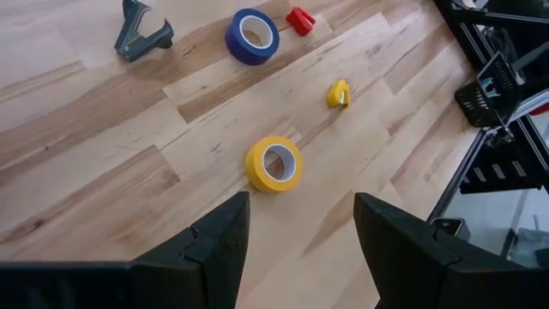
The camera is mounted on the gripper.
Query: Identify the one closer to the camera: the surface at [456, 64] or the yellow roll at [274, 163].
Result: yellow roll at [274, 163]
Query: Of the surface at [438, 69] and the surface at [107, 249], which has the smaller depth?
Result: surface at [107, 249]
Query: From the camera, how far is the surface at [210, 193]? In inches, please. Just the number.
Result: 11.6
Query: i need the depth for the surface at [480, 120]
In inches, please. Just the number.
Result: 22.8
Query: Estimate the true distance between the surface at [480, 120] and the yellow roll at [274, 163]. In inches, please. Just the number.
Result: 19.8
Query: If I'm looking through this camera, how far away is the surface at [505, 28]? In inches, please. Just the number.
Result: 24.0
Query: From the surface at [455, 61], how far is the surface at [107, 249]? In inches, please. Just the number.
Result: 29.3
